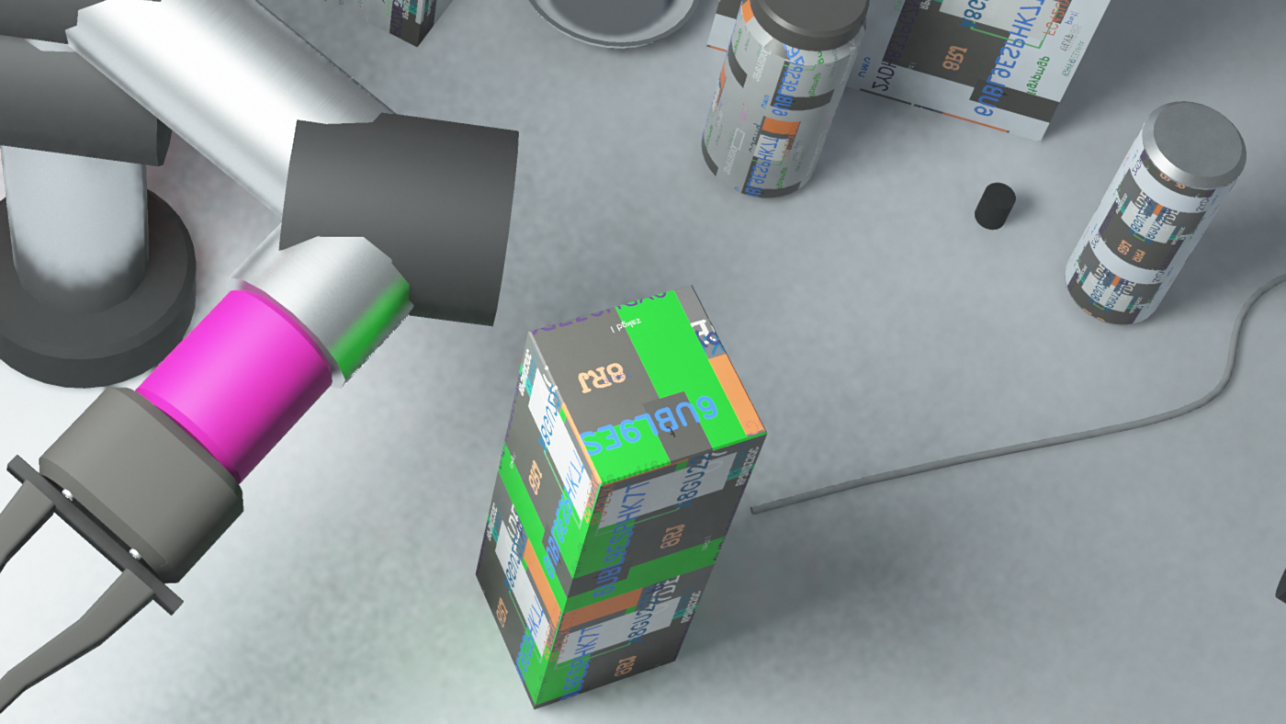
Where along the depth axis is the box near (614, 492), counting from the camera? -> That's 93.7 cm.
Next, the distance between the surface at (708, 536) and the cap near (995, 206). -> Approximately 34.6 cm.
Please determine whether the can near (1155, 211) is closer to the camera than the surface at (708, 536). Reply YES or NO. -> NO
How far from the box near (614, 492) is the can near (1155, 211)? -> It's about 38.8 cm.
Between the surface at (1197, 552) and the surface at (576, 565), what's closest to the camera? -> The surface at (576, 565).
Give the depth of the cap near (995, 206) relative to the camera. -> Roughly 128.1 cm.
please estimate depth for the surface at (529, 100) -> About 129.5 cm from the camera.
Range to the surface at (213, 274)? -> Depth: 120.7 cm.
